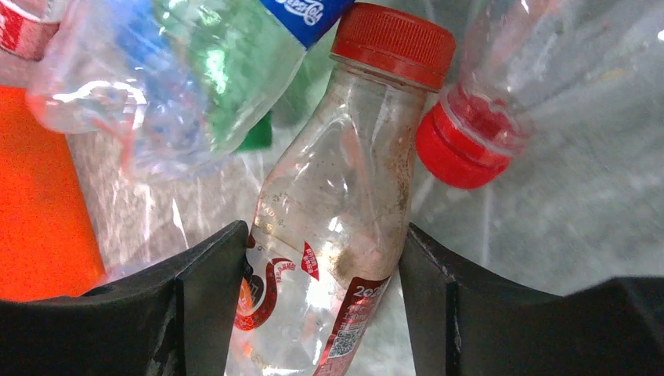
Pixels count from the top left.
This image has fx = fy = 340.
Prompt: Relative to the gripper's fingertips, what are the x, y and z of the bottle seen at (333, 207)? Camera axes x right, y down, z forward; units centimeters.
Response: (0.4, -1.2, -4.1)

